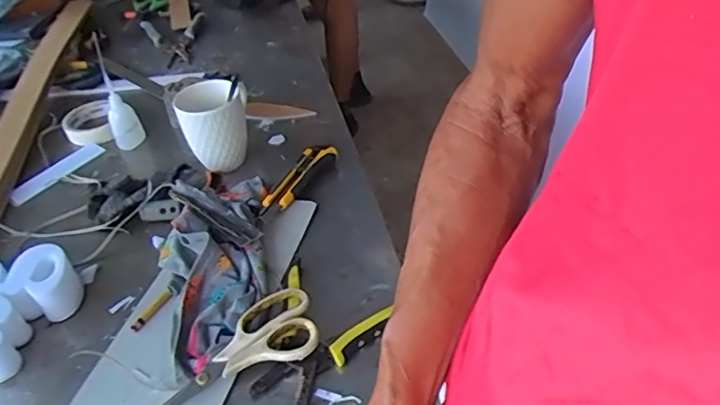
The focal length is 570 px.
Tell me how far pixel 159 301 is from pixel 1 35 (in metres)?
0.867

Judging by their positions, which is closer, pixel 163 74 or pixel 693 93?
pixel 693 93

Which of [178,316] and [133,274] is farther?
[133,274]

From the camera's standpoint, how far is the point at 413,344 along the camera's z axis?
36.3 centimetres

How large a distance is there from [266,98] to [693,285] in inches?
30.14

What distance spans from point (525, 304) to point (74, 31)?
1079mm

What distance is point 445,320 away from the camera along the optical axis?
0.372 metres

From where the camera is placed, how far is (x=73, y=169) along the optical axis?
30.81 inches

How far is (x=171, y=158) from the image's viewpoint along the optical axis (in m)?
0.803

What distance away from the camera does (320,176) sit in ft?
2.392

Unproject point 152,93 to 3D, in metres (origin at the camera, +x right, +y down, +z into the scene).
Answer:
(-0.337, -0.176, 0.934)

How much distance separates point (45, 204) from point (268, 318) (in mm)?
389

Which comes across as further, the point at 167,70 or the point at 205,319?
the point at 167,70

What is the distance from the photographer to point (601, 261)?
22.7cm

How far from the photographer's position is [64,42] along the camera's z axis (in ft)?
3.420

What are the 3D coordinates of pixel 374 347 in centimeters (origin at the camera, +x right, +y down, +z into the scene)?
(1.3, 13.5, 53.3)

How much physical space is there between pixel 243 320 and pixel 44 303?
0.206m

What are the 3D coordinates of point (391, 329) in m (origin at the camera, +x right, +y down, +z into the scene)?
(0.020, 0.080, 0.364)

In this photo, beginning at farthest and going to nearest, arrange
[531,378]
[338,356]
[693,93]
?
1. [338,356]
2. [531,378]
3. [693,93]

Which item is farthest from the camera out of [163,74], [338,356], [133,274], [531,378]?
[163,74]

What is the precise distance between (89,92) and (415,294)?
30.36 inches

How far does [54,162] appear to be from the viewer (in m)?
0.795

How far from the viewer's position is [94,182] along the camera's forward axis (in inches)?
29.61
